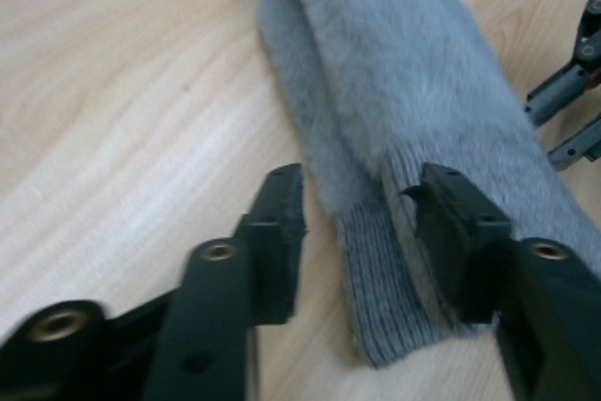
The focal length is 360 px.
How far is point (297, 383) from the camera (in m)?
0.14
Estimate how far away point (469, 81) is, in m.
0.17
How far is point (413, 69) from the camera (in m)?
0.17
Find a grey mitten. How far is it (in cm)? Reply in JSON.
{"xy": [394, 329], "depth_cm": 14.2}
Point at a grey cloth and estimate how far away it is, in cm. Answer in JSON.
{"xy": [416, 102], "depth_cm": 16.5}
